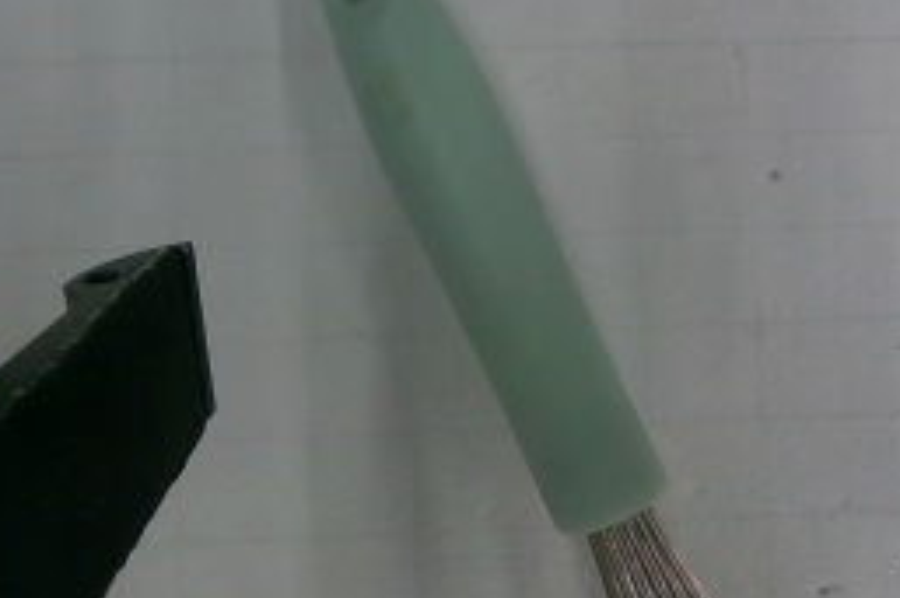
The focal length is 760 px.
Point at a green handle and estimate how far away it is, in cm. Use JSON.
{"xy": [488, 222], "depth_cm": 13.3}
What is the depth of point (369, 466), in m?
0.154
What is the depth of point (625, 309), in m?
0.157
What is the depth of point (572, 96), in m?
0.159
